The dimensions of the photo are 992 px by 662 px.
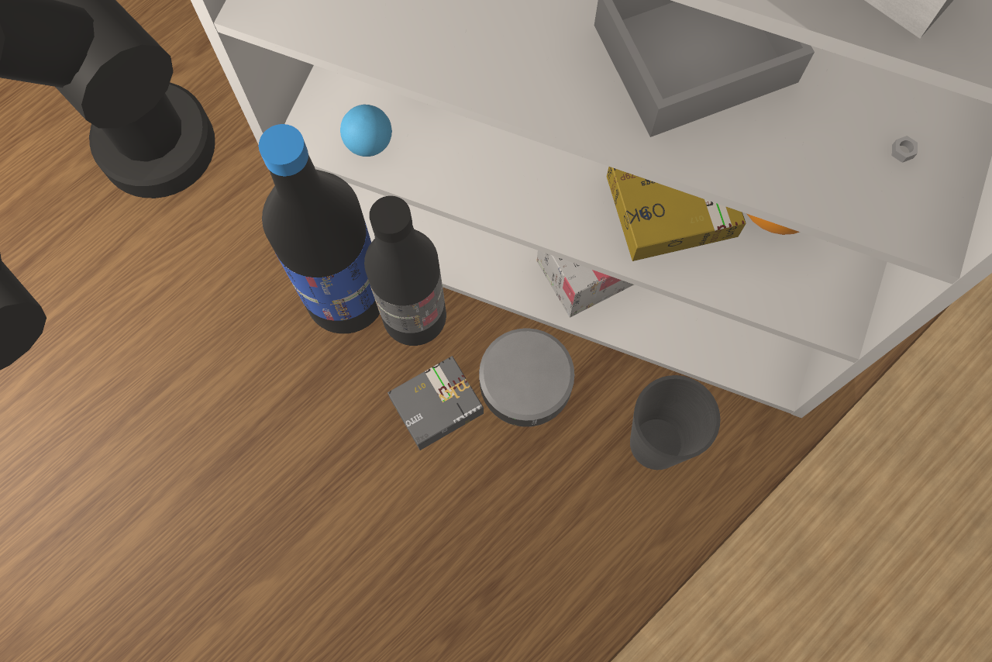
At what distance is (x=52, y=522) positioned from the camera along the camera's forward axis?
0.899 m

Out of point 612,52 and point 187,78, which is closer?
point 612,52

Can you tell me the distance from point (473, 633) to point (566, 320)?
0.955ft

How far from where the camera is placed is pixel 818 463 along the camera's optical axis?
6.064 feet

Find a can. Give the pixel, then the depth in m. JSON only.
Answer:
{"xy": [526, 377], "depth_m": 0.902}

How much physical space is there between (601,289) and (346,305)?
0.226m

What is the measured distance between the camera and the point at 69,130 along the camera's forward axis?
3.329ft

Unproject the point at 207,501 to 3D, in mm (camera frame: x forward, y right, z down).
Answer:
(904, -256, 152)

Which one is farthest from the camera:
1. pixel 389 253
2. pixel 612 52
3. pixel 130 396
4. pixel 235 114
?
pixel 235 114

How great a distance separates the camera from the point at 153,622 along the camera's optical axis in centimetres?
87.3

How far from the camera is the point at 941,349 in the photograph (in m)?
1.913

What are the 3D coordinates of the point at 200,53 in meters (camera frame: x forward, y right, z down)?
(1.041, -0.302, -0.284)

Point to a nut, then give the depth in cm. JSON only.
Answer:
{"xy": [907, 143], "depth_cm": 61.3}

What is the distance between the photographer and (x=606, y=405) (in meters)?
0.930

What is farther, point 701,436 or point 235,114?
point 235,114

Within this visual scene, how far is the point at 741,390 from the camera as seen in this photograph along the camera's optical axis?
0.924m

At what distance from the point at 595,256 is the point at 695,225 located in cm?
7.8

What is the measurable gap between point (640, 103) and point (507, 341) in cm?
34.2

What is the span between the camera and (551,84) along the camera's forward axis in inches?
24.77
